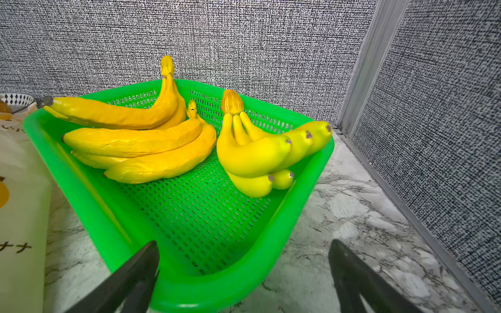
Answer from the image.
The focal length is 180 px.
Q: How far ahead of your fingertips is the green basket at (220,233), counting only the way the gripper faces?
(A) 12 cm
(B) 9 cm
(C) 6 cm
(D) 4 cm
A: (B) 9 cm
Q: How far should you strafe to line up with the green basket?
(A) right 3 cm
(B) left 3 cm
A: (B) left 3 cm
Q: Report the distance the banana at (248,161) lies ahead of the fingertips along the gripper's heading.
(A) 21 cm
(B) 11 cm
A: (B) 11 cm
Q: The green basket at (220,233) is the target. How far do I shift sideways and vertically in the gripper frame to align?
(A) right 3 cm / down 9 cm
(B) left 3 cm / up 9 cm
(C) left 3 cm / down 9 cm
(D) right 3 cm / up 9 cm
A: (C) left 3 cm / down 9 cm
